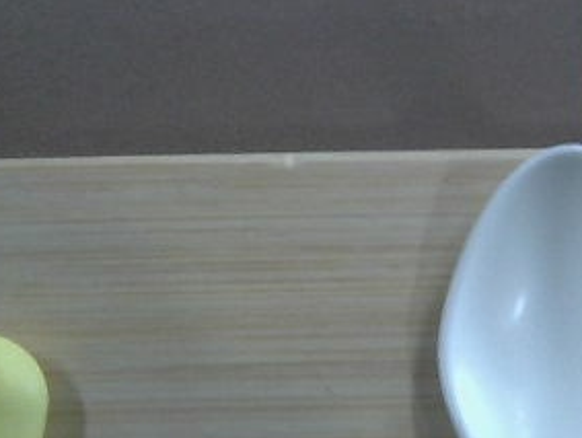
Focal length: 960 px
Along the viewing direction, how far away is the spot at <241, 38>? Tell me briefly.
0.184 m, roughly.
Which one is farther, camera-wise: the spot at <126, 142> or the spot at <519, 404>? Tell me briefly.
The spot at <126, 142>, by depth.
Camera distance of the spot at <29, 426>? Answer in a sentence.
I'd estimate 0.166 m.
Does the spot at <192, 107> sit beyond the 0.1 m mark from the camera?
Yes.
